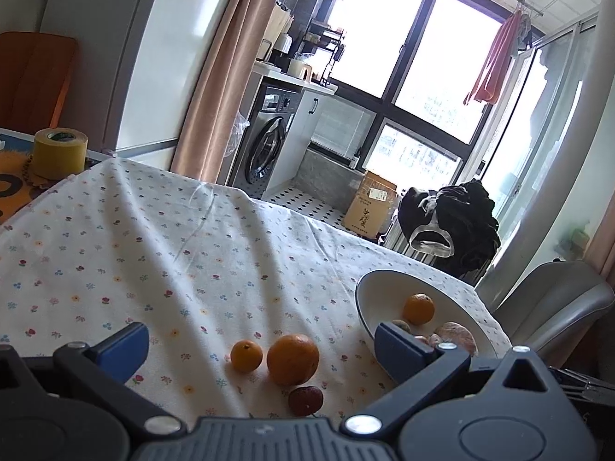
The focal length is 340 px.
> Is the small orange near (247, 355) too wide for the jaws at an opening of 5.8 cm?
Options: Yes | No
No
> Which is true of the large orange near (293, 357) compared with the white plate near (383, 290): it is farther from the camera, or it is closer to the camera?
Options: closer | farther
closer
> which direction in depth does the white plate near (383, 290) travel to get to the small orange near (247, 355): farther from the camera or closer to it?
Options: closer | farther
closer
